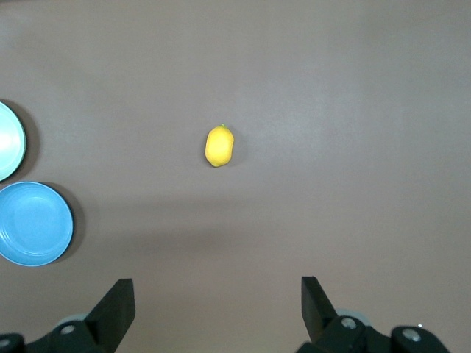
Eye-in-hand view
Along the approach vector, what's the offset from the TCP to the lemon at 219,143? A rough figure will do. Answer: 17 inches
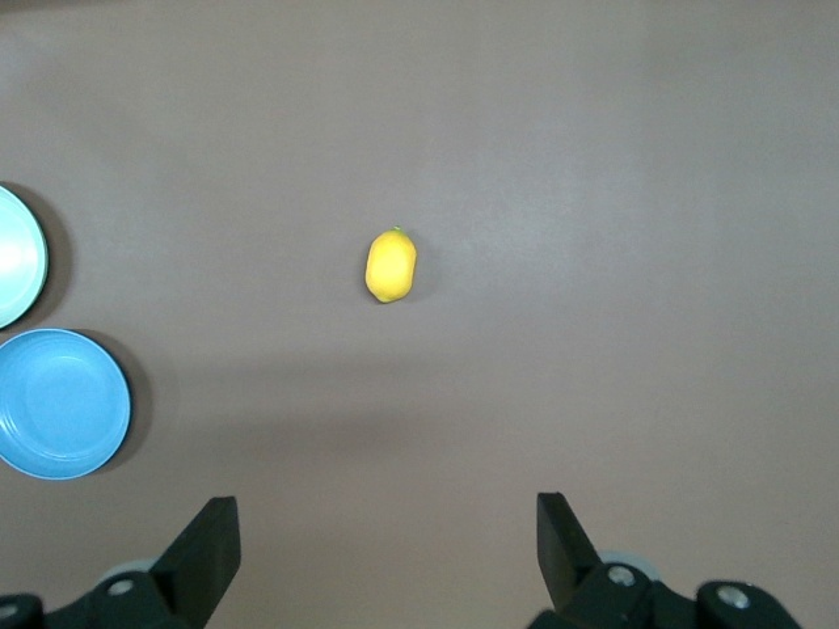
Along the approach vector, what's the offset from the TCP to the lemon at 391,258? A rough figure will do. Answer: 17 inches
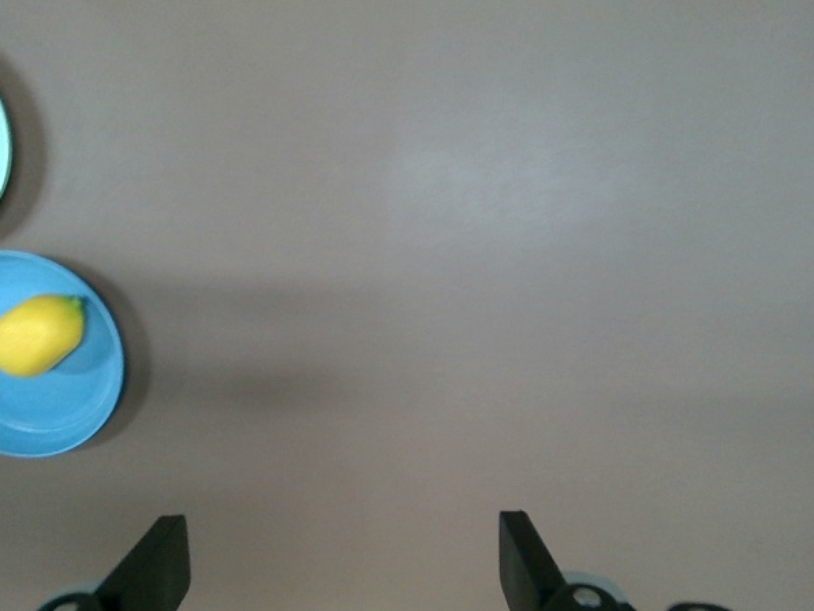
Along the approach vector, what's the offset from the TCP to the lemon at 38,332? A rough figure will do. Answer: 11 inches
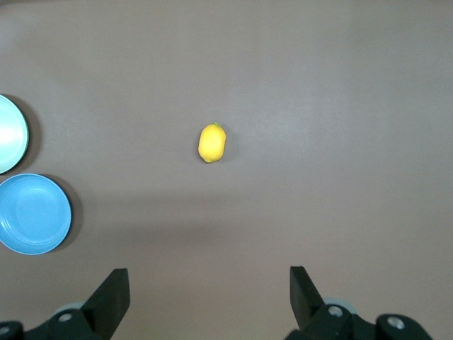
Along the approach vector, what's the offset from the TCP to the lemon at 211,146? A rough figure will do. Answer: 17 inches
